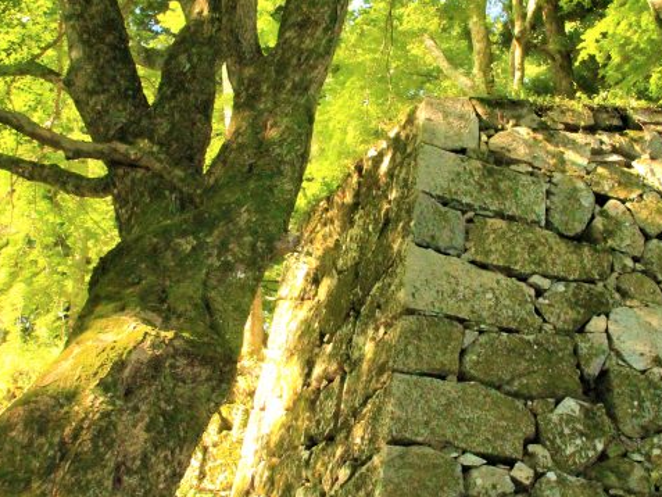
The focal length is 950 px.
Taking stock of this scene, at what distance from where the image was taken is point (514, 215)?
4.95 meters

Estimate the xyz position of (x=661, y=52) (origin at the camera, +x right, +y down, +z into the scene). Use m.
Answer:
(2.78, -1.65, 8.02)

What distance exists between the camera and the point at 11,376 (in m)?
7.13

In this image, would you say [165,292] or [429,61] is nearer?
[165,292]

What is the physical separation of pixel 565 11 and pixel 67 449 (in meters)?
9.37

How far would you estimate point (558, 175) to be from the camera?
5.16 metres

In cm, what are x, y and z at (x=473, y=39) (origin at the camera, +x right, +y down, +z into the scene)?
(164, -239, 1097)

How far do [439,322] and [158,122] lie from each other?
1690mm

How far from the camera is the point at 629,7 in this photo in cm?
806

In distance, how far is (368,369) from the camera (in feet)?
15.7

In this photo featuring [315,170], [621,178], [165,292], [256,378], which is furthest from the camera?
[315,170]

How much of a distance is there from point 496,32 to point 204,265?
9.41 m

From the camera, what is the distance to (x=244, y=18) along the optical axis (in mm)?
4972

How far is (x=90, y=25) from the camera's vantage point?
4.89 metres

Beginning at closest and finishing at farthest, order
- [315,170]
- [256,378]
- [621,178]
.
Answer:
[621,178] < [256,378] < [315,170]

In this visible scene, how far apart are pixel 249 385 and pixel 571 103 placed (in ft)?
11.5

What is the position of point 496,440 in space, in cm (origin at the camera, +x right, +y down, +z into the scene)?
(76, 88, 431)

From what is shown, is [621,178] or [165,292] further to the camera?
[621,178]

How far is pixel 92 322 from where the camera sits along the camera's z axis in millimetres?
4047

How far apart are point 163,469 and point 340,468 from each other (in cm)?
126

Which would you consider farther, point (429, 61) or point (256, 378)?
point (429, 61)

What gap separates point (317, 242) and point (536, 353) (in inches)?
100

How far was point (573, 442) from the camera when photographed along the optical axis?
14.4ft
